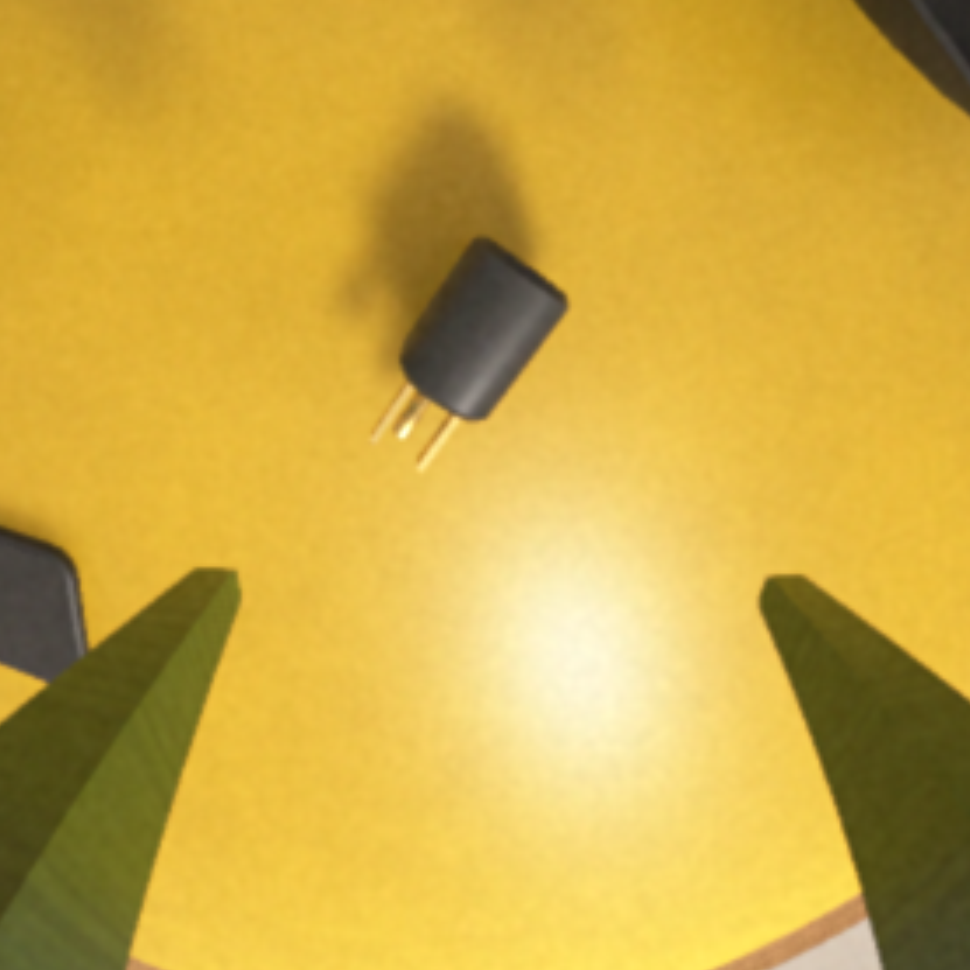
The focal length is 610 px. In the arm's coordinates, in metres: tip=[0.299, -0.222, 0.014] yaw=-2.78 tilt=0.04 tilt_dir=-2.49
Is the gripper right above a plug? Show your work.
Plug: pixel (474, 341)
Spot straight below the gripper: (478, 414)
Gap right in the image ≈ -0.005 m
Gap up in the image ≈ 0.030 m
Image right, in the arm's axes = (cos(yaw), sin(yaw)) = (cos(-2.78), sin(-2.78)) = (-0.935, -0.354)
Image up, in the arm's axes = (-sin(yaw), cos(yaw)) = (0.354, -0.935)
Move = gap right × image right + gap up × image up = -0.005 × (-0.935, -0.354) + 0.030 × (0.354, -0.935) = (0.015, -0.026) m
Target = tip + move = (0.299, -0.222) + (0.015, -0.026) = (0.314, -0.248) m
Length of the move = √(0.015² + (-0.026)²) = 0.030 m
Lined up (within 0.02 m)? 0.030 ≥ 0.02, so no
